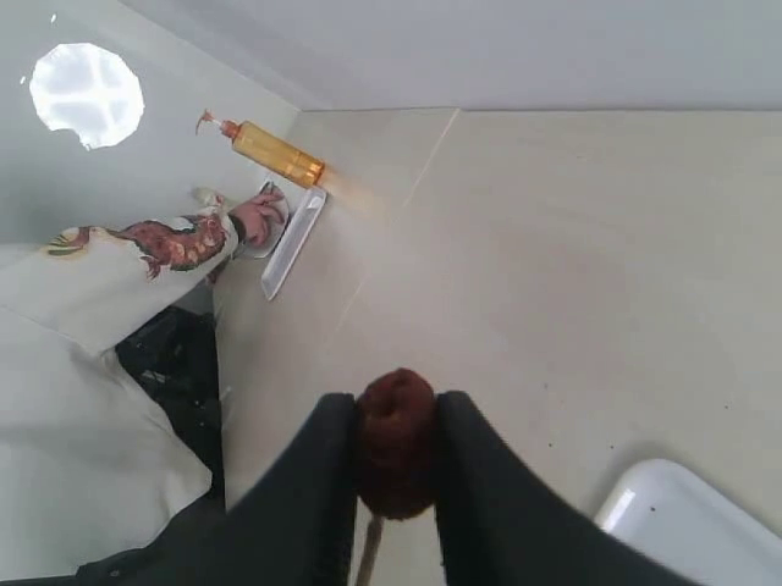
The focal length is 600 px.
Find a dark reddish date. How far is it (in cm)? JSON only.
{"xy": [397, 446], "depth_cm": 10.2}
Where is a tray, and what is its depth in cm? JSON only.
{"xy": [697, 526], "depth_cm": 31.0}
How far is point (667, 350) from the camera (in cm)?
37.1
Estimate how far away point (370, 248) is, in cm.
85.6
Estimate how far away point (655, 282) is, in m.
0.401
